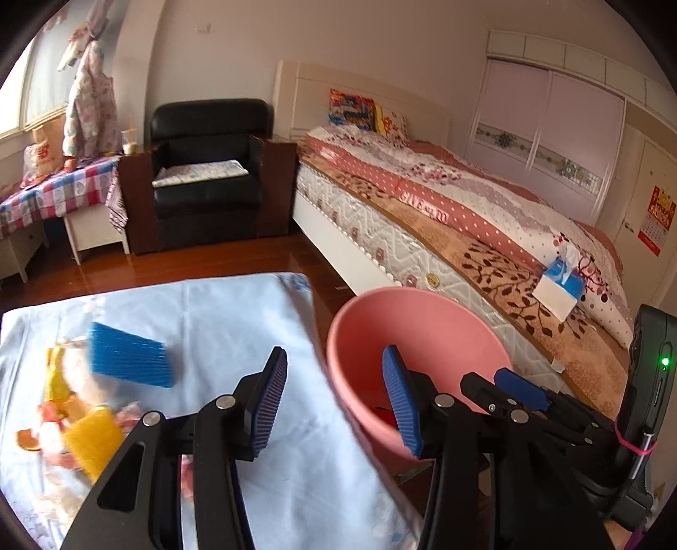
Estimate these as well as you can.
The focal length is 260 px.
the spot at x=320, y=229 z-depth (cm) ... 119
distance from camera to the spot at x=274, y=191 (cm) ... 128
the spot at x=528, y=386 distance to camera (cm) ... 16
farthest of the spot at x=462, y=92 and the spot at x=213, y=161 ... spot at x=462, y=92
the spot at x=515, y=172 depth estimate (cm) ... 215
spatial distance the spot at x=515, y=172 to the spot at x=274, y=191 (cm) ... 253
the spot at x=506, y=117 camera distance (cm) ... 200
